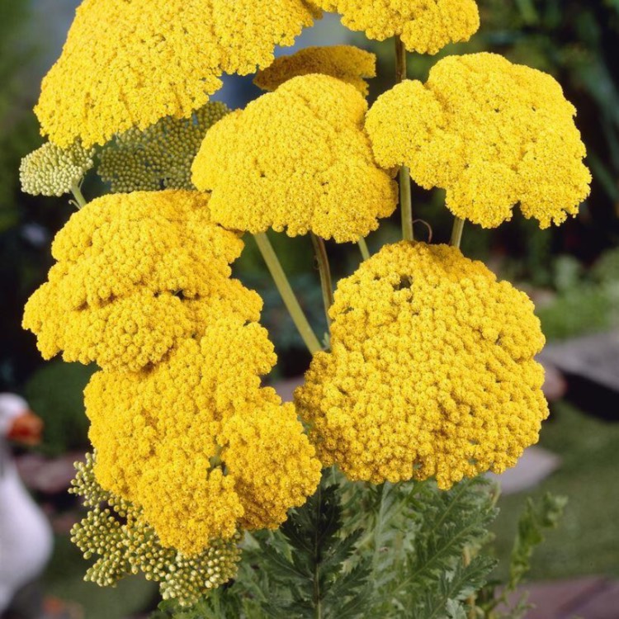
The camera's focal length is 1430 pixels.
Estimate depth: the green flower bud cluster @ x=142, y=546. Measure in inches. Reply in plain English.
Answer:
In camera coordinates, the green flower bud cluster @ x=142, y=546 has a depth of 24.7 in.
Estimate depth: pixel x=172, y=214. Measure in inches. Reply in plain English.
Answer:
In camera coordinates, pixel x=172, y=214 has a depth of 25.9 in.
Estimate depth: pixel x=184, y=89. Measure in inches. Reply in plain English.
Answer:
In camera coordinates, pixel x=184, y=89 has a depth of 25.6 in.
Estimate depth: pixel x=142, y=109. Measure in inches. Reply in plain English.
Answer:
In camera coordinates, pixel x=142, y=109 has a depth of 25.4 in.
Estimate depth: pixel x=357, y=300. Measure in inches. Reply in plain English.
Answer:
In camera coordinates, pixel x=357, y=300 has a depth of 25.1 in.
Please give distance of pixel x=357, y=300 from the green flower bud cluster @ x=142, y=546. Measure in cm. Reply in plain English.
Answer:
A straight line from pixel x=357, y=300 to the green flower bud cluster @ x=142, y=546 would be 14.4 cm long.
